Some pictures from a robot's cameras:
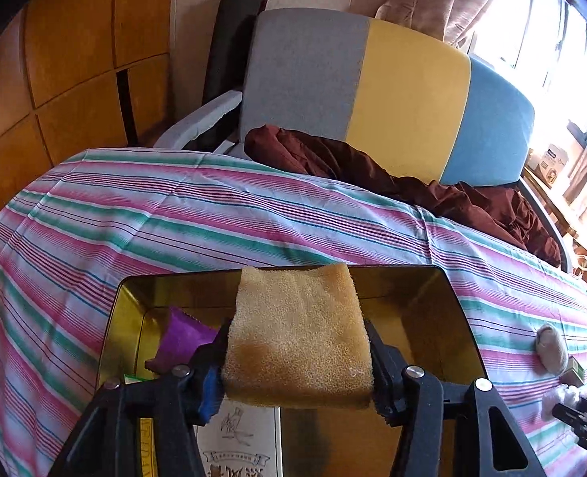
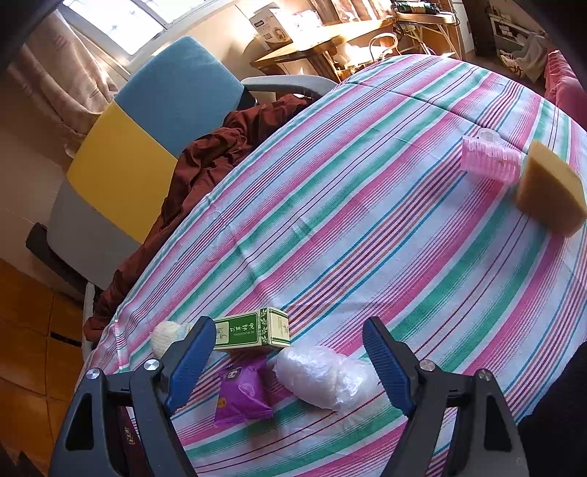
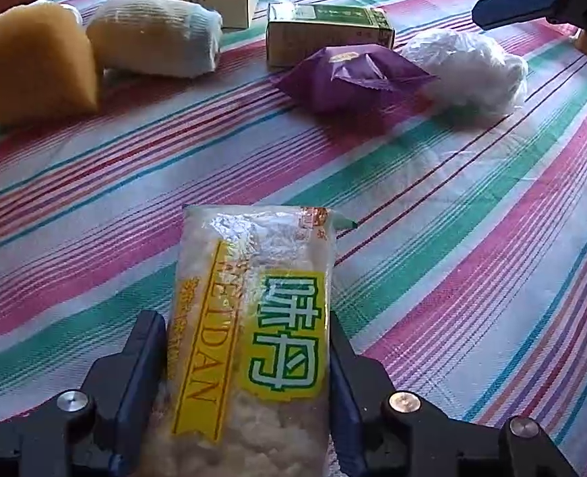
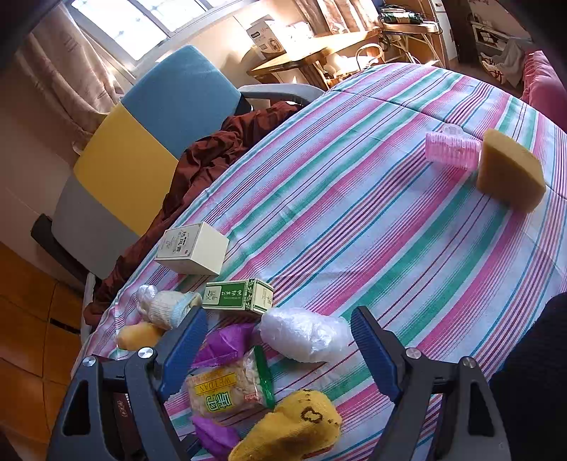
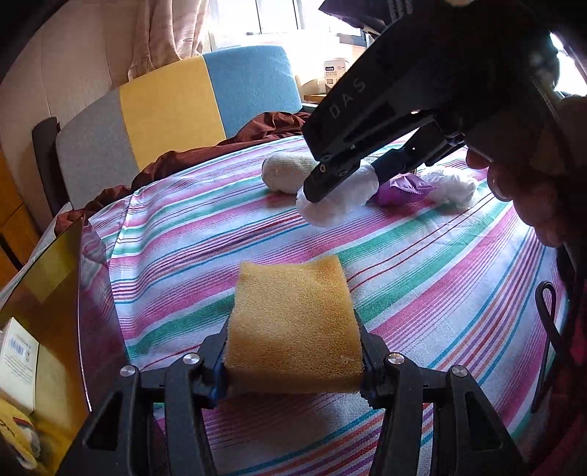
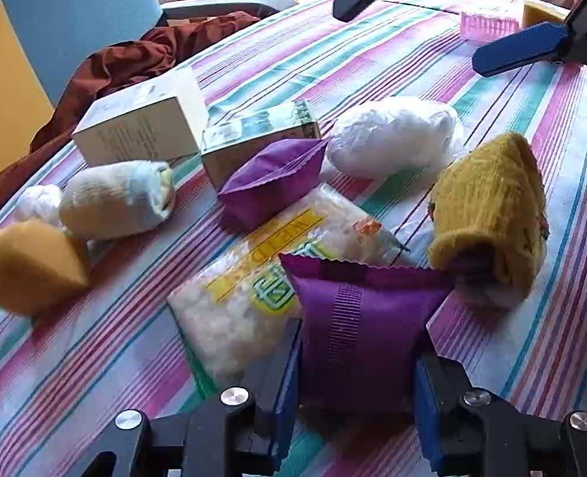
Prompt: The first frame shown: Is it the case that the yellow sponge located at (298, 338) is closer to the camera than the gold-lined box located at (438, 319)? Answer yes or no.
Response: Yes.

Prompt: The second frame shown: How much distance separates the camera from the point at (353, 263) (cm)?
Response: About 18.9 cm.

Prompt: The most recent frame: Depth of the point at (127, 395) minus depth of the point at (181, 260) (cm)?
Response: About -4.6 cm.

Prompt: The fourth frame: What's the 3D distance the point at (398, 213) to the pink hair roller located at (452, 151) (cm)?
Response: About 9.4 cm.

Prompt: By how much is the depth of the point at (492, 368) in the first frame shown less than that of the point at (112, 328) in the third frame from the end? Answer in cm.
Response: 19.4 cm.

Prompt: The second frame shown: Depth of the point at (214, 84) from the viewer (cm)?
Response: About 61.3 cm.

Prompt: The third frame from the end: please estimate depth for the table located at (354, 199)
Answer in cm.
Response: About 22.1 cm.

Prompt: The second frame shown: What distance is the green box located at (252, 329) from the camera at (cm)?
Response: About 17.5 cm.

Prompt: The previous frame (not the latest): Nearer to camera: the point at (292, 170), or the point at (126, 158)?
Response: The point at (292, 170).

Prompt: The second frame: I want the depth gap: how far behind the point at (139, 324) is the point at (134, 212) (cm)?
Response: About 43.3 cm.

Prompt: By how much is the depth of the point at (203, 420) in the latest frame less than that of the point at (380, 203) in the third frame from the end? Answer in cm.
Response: 13.0 cm.

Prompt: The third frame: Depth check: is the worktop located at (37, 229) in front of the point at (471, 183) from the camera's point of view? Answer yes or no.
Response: Yes.

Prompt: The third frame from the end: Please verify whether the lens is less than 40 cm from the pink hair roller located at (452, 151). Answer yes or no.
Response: Yes.

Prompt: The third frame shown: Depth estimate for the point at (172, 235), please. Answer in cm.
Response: About 14.7 cm.

